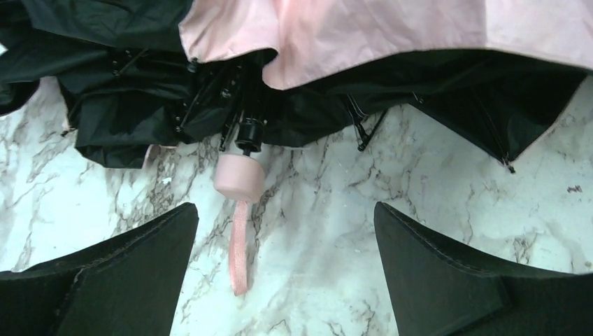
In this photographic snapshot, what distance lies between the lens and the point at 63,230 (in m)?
0.283

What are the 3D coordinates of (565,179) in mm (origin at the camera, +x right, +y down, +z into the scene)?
(199, 6, 224)

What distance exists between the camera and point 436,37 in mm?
106

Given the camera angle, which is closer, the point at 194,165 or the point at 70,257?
the point at 70,257

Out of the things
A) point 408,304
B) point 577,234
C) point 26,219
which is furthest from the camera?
point 26,219

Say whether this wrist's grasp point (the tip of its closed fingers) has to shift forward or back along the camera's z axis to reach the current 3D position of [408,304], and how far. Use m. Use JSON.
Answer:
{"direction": "back", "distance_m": 0.044}

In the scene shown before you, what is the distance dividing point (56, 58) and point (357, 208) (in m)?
0.260

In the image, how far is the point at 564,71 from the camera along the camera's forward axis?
22.7 cm

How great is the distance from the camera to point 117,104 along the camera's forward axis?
0.250 m

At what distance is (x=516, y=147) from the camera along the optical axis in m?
0.227

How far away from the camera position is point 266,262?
247 mm

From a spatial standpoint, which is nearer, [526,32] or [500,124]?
[526,32]

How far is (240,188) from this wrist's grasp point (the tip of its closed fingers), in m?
0.053

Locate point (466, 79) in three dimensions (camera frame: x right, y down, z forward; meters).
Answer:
(0.109, -0.060, 0.197)

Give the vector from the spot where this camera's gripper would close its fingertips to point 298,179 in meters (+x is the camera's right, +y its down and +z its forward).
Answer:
(0.007, -0.012, 0.108)

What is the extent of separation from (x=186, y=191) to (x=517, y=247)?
27.0 cm

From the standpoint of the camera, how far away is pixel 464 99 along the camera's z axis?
0.241 meters

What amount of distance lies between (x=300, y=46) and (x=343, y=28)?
0.094ft

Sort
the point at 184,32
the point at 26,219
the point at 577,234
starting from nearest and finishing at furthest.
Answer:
the point at 184,32, the point at 577,234, the point at 26,219

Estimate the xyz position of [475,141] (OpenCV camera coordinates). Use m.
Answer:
(0.139, -0.024, 0.236)

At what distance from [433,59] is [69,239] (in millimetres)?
341

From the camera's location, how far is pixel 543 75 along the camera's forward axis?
0.754 feet

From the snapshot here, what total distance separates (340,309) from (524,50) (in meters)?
0.205

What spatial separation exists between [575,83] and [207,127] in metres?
0.289

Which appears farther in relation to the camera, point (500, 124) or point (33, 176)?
point (33, 176)

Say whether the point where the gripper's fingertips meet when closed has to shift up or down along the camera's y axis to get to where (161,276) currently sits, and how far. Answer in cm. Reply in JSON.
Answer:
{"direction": "down", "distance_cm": 1.9}

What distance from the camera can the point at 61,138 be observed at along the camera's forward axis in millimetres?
304
